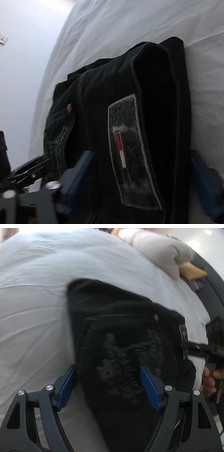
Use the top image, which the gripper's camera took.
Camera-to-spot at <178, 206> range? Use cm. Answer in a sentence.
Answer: The spot at <178, 206> lies at roughly 9.5 cm from the camera.
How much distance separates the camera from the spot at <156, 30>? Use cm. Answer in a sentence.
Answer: The distance between the lens and the spot at <156, 30> is 17.7 cm.
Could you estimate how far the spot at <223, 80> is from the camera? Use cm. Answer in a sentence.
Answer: Seen from the camera, the spot at <223, 80> lies at a depth of 10.1 cm.
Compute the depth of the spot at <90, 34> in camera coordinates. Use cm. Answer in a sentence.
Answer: The depth of the spot at <90, 34> is 34.9 cm.
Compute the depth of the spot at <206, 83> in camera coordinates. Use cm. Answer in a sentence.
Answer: Along the camera's viewing axis, the spot at <206, 83> is 11.2 cm out.
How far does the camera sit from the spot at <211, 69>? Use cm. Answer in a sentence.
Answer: The camera sees the spot at <211, 69> at a depth of 11.2 cm.
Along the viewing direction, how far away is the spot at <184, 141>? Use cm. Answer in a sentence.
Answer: The depth of the spot at <184, 141> is 10.7 cm.
